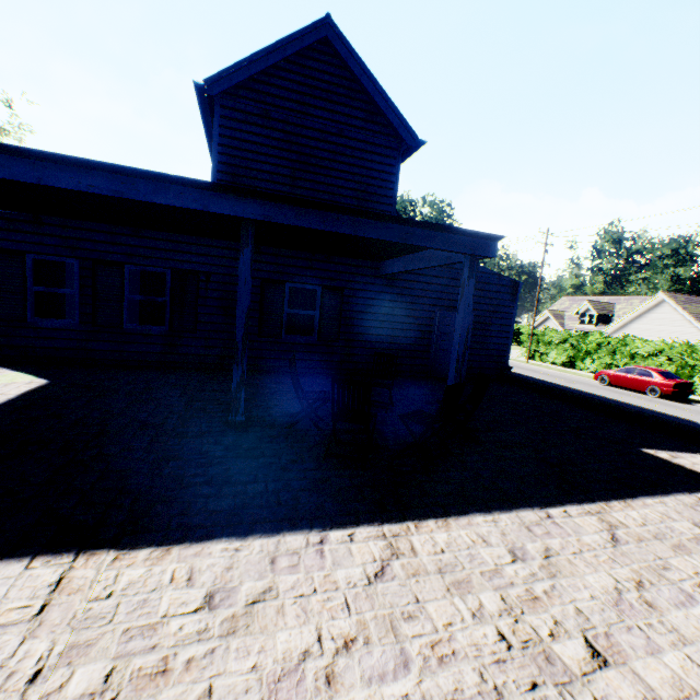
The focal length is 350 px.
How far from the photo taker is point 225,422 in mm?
5645

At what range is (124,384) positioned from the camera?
7.28m

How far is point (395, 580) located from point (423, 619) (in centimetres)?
36

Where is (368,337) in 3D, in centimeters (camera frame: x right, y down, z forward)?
(57, -39, 1097)

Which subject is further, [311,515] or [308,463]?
[308,463]

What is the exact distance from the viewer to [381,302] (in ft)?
35.9

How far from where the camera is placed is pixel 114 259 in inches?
343

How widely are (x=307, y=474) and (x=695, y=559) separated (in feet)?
12.7

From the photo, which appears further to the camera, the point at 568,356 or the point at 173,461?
the point at 568,356

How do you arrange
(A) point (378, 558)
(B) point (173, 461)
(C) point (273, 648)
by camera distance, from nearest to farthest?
(C) point (273, 648)
(A) point (378, 558)
(B) point (173, 461)

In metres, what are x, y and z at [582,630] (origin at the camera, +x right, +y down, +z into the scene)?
(1.58, 1.90, 2.38)

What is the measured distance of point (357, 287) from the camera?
10633 millimetres

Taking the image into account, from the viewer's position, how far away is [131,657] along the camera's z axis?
1.93 metres

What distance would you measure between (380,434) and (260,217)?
3786 millimetres

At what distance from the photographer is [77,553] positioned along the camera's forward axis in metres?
2.62

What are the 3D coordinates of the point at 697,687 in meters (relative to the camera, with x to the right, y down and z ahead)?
(2.04, 1.99, 2.06)

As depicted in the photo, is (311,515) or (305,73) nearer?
(311,515)

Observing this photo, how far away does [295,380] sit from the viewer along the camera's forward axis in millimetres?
5785

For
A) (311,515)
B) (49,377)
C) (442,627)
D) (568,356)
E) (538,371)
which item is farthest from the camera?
(568,356)

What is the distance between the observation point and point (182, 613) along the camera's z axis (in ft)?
7.29

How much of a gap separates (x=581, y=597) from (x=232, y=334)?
9.03 metres

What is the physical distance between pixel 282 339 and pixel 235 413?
16.2ft

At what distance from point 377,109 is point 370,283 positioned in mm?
4909
